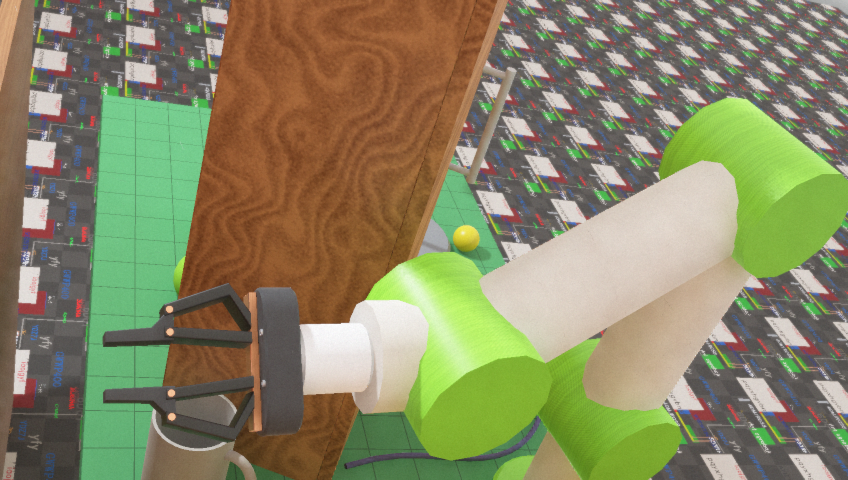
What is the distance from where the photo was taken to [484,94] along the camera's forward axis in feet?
11.966

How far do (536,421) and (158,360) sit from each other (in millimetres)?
454

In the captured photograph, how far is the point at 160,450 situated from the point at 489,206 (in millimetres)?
2197

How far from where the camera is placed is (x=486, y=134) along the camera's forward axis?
106.4 cm

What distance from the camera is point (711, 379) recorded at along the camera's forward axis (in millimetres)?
2549

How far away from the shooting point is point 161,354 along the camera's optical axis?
1.054 m

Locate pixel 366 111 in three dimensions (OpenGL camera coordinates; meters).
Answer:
(-0.045, 0.101, -0.730)

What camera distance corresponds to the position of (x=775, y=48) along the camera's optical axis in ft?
17.439

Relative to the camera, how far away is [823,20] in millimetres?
6167

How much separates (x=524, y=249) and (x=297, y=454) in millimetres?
1928

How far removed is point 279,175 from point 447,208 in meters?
0.726

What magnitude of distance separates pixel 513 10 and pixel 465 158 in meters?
1.643

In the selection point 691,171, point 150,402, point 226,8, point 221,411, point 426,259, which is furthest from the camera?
point 226,8

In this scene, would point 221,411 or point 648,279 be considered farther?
point 221,411

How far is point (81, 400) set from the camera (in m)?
1.876

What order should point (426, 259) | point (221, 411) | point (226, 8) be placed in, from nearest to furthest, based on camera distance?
point (426, 259) → point (221, 411) → point (226, 8)

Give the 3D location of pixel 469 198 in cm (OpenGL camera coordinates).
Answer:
(7.5, 6.9, -153.1)

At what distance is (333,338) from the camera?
2.098 feet

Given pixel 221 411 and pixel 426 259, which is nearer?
pixel 426 259

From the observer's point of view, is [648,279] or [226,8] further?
[226,8]

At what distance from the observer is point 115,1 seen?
3379 millimetres

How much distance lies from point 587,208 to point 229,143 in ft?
8.104

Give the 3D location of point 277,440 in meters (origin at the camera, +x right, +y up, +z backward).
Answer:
(-0.149, -0.203, -0.940)
